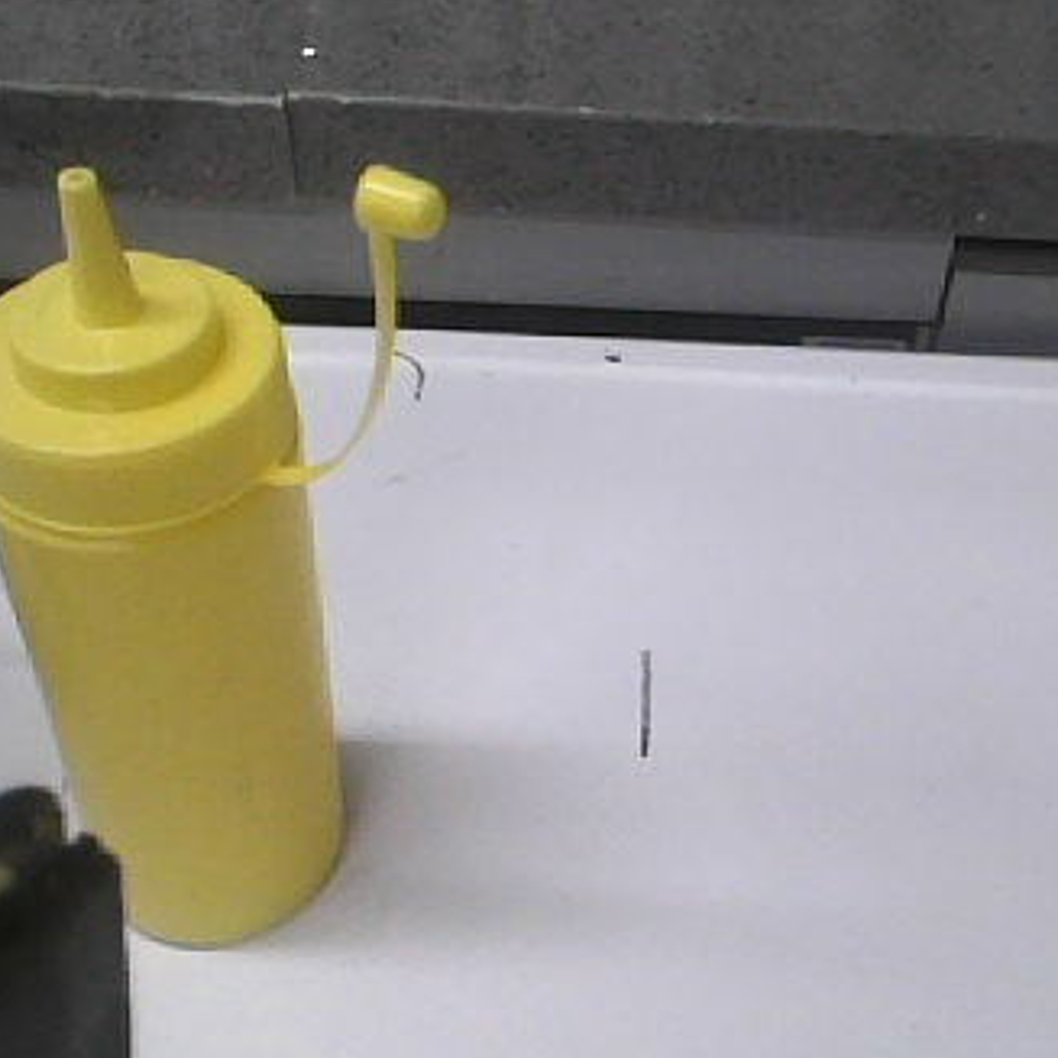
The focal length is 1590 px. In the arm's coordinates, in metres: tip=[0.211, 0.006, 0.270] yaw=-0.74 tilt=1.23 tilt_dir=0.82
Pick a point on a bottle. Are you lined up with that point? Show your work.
Bottle: pixel (127, 396)
Where the gripper would land if lowered vertically: below the picture
Gap right in the picture ~ -0.088 m
Gap up in the picture ~ 0.158 m
Picture right, in the arm's axes = (cos(yaw), sin(yaw)) = (cos(-0.74), sin(-0.74)) = (0.738, -0.674)
Picture up, in the arm's axes = (-sin(yaw), cos(yaw)) = (0.674, 0.738)
Move = gap right * picture right + gap up * picture up = -0.088 * (0.738, -0.674) + 0.158 * (0.674, 0.738) = (0.042, 0.176) m
Target = tip + move = (0.211, 0.006) + (0.042, 0.176) = (0.253, 0.182) m
Distance to move = sqrt(0.042**2 + 0.176**2) = 0.181 m
Lined up (within 0.02 m)? 0.181 >= 0.02, so no
